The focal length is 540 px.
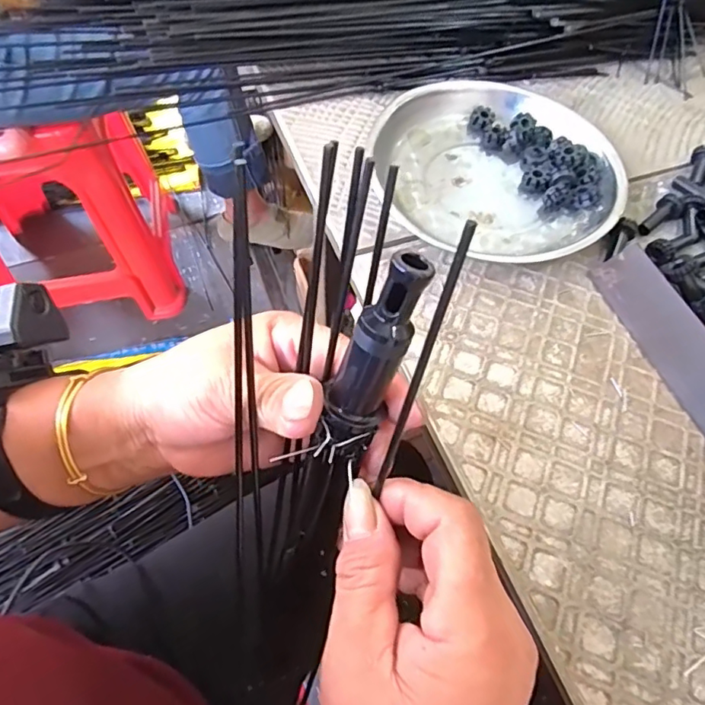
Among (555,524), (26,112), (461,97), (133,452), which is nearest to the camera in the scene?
(133,452)

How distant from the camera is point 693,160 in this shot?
451 millimetres

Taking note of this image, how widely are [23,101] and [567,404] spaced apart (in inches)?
35.32

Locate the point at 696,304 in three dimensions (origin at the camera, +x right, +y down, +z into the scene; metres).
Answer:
(0.226, -0.031, 0.356)

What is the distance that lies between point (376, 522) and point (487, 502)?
0.12 m

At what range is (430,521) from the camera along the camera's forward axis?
175 millimetres

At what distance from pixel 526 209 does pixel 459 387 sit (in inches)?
6.66

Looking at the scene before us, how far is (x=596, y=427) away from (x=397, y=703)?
218mm

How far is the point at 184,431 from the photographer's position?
22.2cm

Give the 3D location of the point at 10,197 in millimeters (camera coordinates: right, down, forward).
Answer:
(-849, -384, 1342)

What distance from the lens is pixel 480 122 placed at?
45.0 cm

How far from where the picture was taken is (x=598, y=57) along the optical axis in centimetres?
51.0

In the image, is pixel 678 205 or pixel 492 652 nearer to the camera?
pixel 492 652

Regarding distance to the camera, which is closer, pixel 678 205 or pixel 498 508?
pixel 498 508

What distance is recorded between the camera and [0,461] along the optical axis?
0.25m

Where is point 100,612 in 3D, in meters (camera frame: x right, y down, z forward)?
(-0.188, 0.194, 0.403)

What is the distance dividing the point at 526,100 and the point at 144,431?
39.6 centimetres

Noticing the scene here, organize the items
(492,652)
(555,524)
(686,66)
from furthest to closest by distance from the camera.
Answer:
(686,66), (555,524), (492,652)

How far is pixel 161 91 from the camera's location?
87.3 centimetres

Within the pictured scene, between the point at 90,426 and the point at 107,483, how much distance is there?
0.105 ft

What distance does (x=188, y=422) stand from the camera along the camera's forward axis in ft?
0.71

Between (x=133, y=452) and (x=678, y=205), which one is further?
(x=678, y=205)

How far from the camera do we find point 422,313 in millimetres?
357
